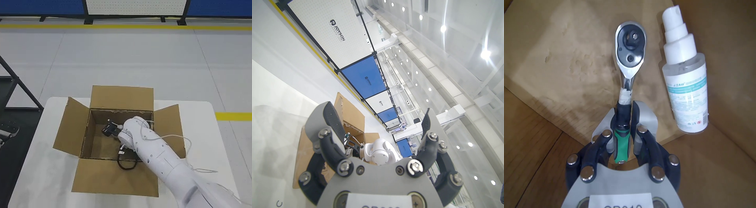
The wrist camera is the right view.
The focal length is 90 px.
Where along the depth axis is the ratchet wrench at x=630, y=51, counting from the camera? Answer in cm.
approximately 8.1 cm
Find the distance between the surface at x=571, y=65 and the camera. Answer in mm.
approximately 109 mm
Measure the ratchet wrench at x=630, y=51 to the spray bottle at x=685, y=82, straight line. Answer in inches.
approximately 2.3 in
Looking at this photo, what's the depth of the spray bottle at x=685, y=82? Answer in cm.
approximately 8.7 cm
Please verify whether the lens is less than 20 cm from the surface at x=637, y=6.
yes
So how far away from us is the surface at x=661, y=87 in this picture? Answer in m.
approximately 0.130 m
